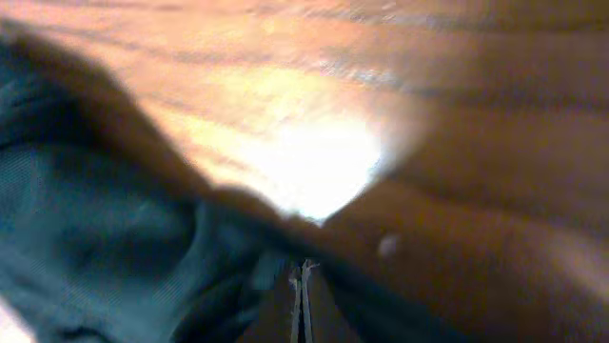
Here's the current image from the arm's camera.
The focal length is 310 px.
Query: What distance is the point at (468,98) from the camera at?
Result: 7.5 cm
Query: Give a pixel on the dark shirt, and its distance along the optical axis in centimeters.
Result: (106,249), 11.6 cm
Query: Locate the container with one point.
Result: I can't find the container in this picture.
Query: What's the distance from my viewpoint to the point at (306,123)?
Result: 9.7 cm
